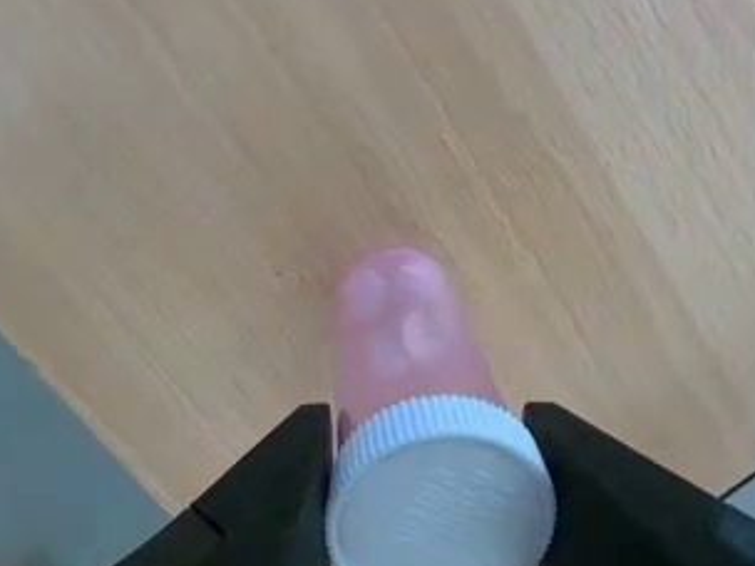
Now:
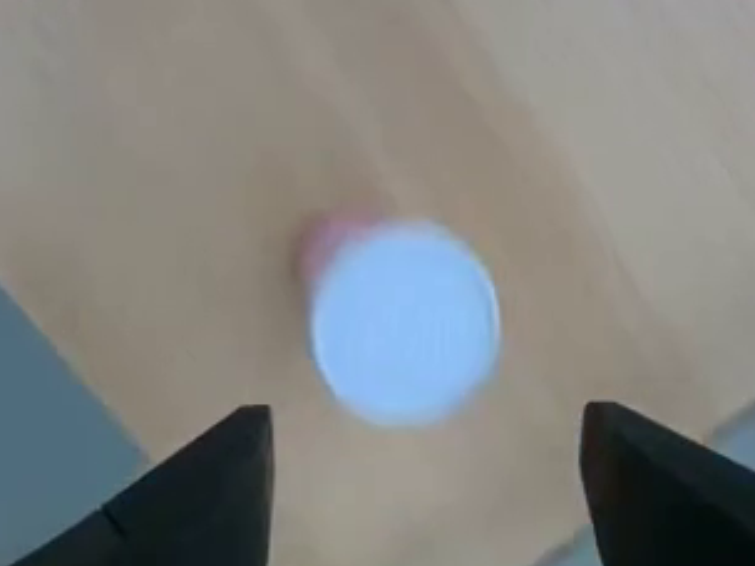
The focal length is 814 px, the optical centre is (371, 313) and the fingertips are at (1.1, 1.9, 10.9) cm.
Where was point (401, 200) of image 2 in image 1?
[424, 225]
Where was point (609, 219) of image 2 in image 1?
[659, 236]
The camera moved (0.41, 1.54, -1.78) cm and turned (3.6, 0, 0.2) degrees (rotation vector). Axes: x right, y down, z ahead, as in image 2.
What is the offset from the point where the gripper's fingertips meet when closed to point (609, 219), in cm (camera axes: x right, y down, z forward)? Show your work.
Same point in image 1: (659, 236)
Lens distortion: small
Without the rotation = (659, 236) rotated by (-3.6, 0, -0.2) degrees = (658, 286)
Disparity in y = 286 − 219 = 67 px
Pixels from centre = 286 − 313 = -27 px
Depth = (focal length × move down − pixels from centre × move ahead) / disparity = (814 × 1.54 − (-27) × (-1.78)) / 67 = (1253.56 − 48.06) / 67 = 1205.5 / 67 = 18.0 cm
Right of the camera = (x − centre x) × depth / focal length = (609 − 371) × 18.0 / 814 = 5.3 cm
Down from the camera = (y − centre y) × depth / focal length = (219 − 313) × 18.0 / 814 = -2.1 cm
From the fingertips = (right, down, depth) − fingertips = (5.3, -2.1, 18.0) − (1.1, 1.9, 10.9) = (4.2, -4.0, 7.1) cm
Between the fingers? no
